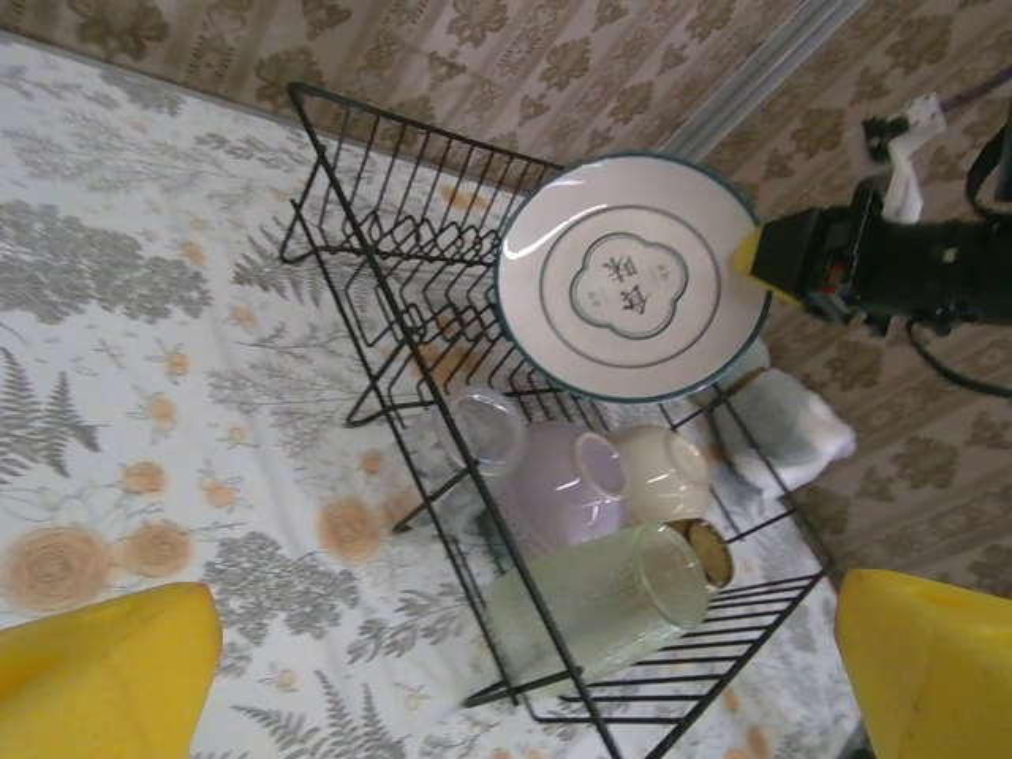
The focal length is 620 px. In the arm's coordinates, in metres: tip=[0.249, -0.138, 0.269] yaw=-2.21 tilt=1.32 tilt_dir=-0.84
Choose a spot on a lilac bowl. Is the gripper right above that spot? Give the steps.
Lilac bowl: pixel (560, 498)
Where the gripper would land: below the image
Gap right in the image ≈ 0.169 m
Gap up in the image ≈ 0.188 m
Image right, in the arm's axes = (cos(yaw), sin(yaw)) = (cos(-2.21), sin(-2.21)) = (-0.597, -0.803)
Image up, in the arm's axes = (-sin(yaw), cos(yaw)) = (0.803, -0.597)
Move = gap right × image right + gap up × image up = 0.169 × (-0.597, -0.803) + 0.188 × (0.803, -0.597) = (0.050, -0.248) m
New position = tip + move = (0.249, -0.138) + (0.050, -0.248) = (0.299, -0.386) m
Distance to move = √(0.050² + (-0.248)²) = 0.253 m
Lined up (within 0.02 m)? 0.253 ≥ 0.02, so no
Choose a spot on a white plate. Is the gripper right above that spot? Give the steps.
White plate: pixel (623, 301)
Where the gripper would land: below the image
Gap right in the image ≈ 0.181 m
Gap up in the image ≈ 0.328 m
Image right, in the arm's axes = (cos(yaw), sin(yaw)) = (cos(-2.21), sin(-2.21)) = (-0.597, -0.803)
Image up, in the arm's axes = (-sin(yaw), cos(yaw)) = (0.803, -0.597)
Move = gap right × image right + gap up × image up = 0.181 × (-0.597, -0.803) + 0.328 × (0.803, -0.597) = (0.155, -0.341) m
New position = tip + move = (0.249, -0.138) + (0.155, -0.341) = (0.404, -0.479) m
Distance to move = √(0.155² + (-0.341)²) = 0.375 m
Lined up (within 0.02 m)? 0.375 ≥ 0.02, so no
